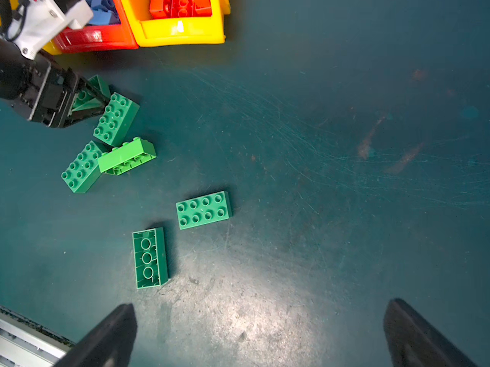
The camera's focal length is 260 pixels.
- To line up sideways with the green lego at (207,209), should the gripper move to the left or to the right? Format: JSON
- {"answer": "left"}
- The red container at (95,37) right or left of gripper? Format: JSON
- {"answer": "left"}
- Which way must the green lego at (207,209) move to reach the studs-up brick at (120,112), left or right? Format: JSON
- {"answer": "left"}
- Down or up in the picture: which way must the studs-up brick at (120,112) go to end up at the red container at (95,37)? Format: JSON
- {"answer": "up"}
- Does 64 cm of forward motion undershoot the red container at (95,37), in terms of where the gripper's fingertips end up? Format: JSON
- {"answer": false}
